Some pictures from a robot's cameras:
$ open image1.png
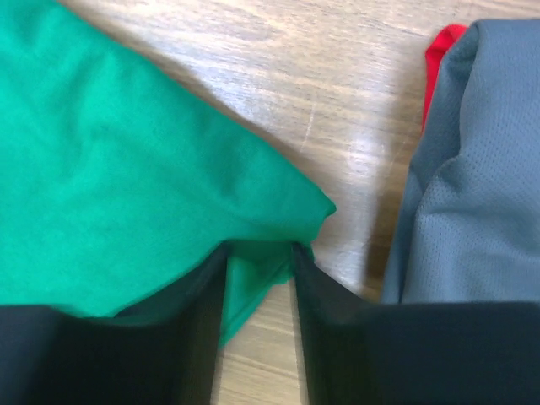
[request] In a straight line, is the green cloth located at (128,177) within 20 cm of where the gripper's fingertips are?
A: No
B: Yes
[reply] B: Yes
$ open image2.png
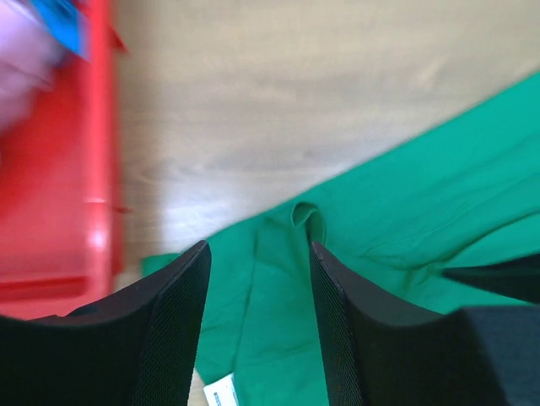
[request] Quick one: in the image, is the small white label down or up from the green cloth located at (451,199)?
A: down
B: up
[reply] A: down
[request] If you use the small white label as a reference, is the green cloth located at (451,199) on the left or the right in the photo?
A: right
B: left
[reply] A: right
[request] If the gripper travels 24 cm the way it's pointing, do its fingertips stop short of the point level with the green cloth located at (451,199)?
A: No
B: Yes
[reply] A: No
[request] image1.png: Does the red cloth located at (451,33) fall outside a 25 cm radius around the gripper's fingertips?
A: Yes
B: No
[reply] B: No
